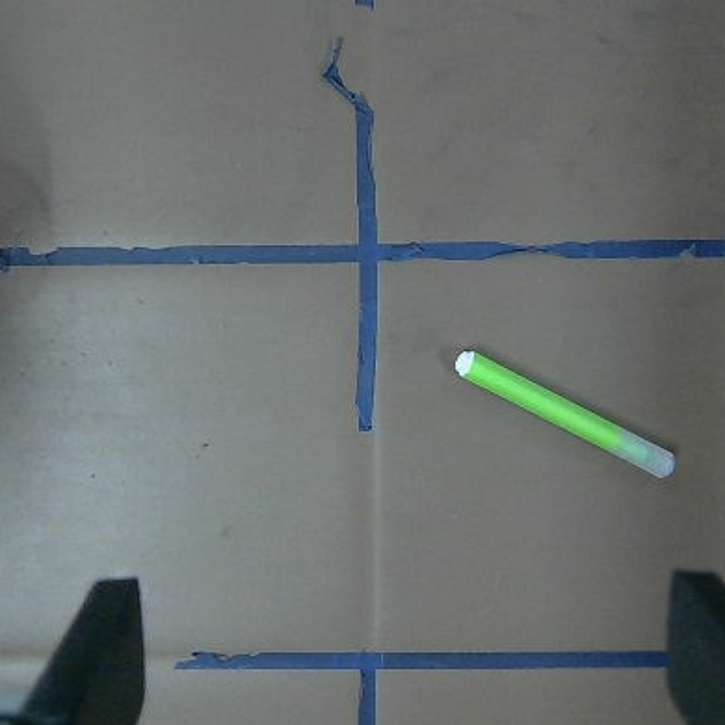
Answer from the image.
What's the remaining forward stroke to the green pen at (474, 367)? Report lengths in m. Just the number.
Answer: 0.314
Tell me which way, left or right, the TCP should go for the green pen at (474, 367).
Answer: right
